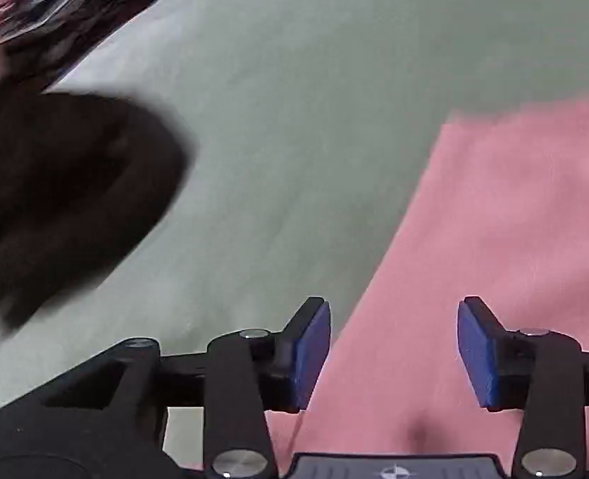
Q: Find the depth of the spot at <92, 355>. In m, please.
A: 0.264 metres
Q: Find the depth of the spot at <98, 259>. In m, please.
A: 0.297 metres
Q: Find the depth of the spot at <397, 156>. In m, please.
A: 0.284 metres
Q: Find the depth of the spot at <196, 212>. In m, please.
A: 0.312 metres
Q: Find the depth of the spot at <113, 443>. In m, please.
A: 0.064 metres
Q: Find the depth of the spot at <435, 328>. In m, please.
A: 0.172 metres
